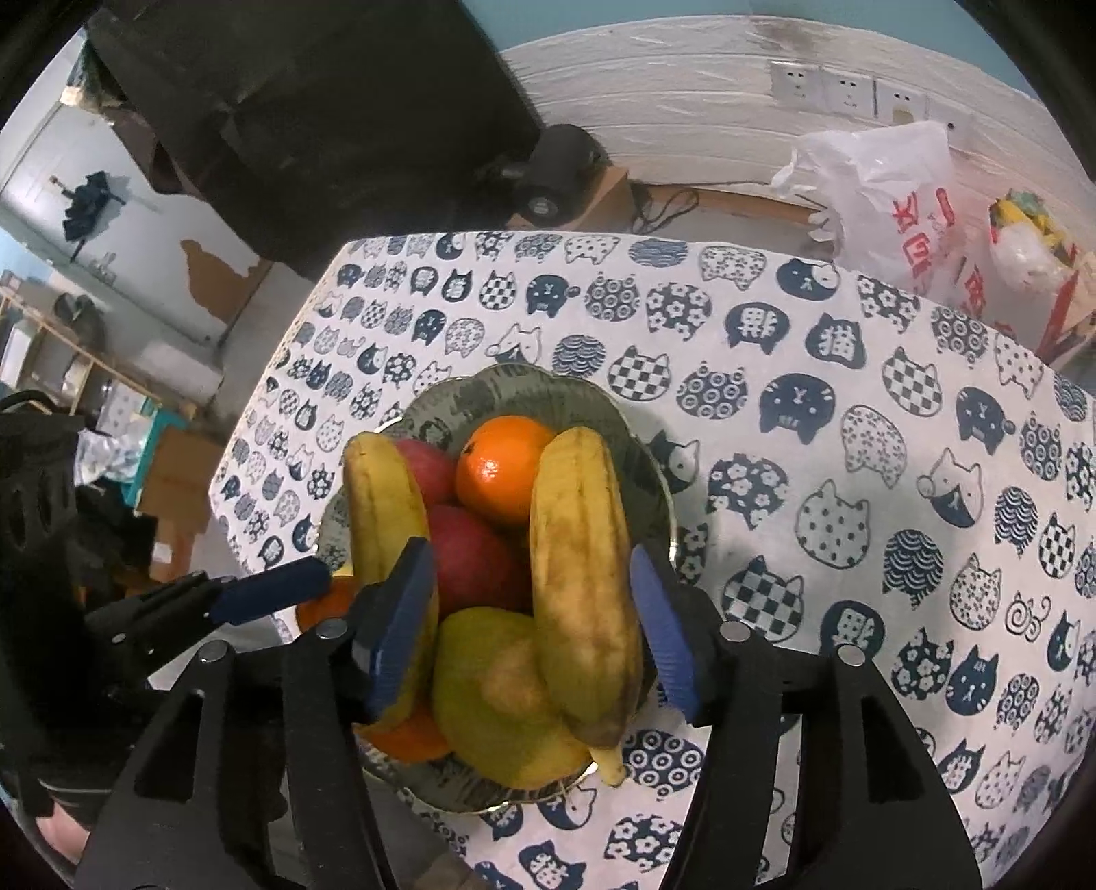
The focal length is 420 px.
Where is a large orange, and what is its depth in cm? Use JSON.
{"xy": [496, 465], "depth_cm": 20.3}
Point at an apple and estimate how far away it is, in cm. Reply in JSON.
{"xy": [481, 569], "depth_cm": 18.0}
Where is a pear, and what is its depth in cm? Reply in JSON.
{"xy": [496, 715], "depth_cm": 12.3}
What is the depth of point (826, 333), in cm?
17.6
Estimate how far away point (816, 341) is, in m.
0.178
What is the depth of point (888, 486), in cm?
14.5
